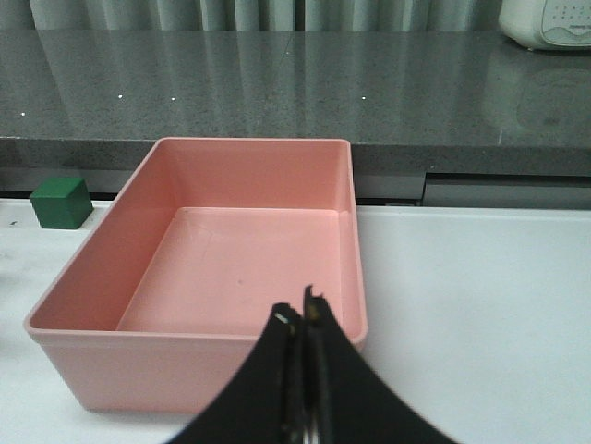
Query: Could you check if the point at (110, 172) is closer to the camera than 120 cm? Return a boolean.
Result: true
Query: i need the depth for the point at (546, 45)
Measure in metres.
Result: 0.888 m
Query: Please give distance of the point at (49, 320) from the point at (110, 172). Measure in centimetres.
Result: 31.7 cm
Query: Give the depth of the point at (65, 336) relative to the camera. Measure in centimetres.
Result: 31.2 cm
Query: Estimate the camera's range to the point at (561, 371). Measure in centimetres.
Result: 39.9 cm
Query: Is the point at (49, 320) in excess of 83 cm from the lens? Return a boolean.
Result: false
